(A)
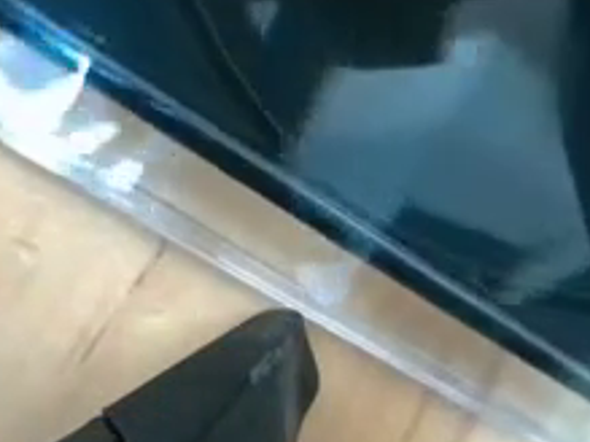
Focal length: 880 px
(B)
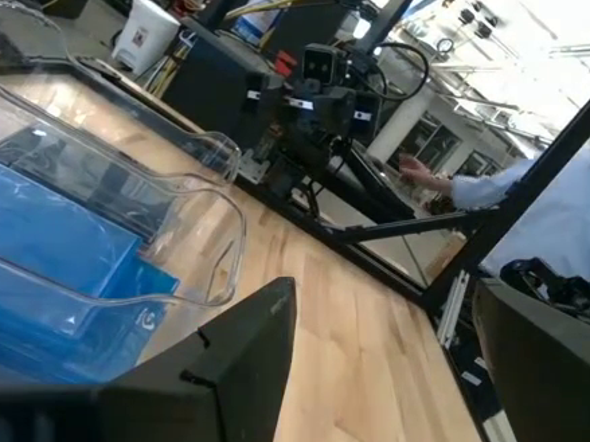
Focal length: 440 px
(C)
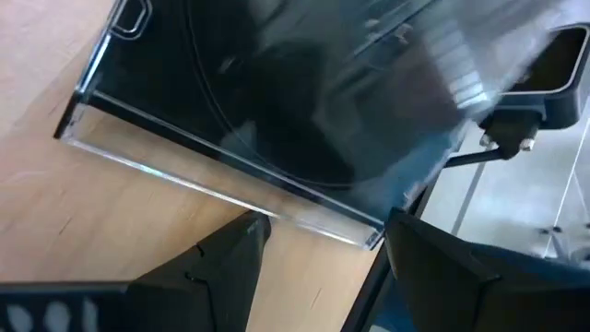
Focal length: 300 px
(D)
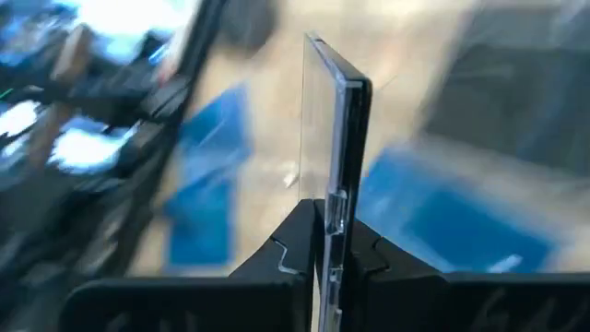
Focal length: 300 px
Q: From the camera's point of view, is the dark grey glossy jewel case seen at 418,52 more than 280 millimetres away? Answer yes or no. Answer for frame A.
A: No.
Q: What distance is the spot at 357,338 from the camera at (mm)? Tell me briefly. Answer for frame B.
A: Looks like 452 millimetres.
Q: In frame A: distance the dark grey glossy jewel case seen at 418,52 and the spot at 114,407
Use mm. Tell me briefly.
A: Just about 63 millimetres.
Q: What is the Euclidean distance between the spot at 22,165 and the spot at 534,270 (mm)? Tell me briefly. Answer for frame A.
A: Roughly 72 millimetres in a straight line.
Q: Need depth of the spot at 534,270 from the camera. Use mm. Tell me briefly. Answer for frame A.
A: It's about 127 millimetres away.
